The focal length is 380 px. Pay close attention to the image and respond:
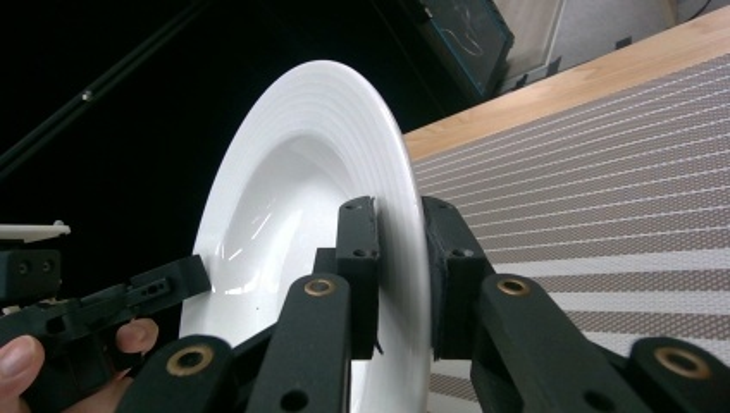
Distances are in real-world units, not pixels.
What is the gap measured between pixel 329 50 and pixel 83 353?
52.52 inches

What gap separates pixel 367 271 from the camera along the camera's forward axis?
0.07 meters

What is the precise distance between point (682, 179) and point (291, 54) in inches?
53.40

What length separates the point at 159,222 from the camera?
3.582 ft

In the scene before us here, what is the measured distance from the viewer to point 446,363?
0.23 metres

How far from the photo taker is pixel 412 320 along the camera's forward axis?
80 millimetres

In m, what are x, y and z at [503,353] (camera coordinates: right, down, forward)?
(0.022, 0.024, 0.060)

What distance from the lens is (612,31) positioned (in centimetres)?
136.5

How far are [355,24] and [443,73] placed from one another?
0.36 meters

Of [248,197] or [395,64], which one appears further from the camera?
[395,64]

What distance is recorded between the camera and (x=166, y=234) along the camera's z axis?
1.10m

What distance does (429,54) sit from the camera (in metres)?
1.35

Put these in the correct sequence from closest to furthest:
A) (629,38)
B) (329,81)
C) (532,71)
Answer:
(329,81) → (629,38) → (532,71)

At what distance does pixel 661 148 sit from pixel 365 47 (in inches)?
49.38

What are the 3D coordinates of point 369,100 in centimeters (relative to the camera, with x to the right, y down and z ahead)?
(0.1, -3.1, 10.9)

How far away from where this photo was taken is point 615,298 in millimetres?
192

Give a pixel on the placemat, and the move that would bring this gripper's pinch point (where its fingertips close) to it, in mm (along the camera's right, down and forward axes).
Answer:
[601,172], offset (149, -29, 136)

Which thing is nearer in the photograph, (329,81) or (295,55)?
(329,81)
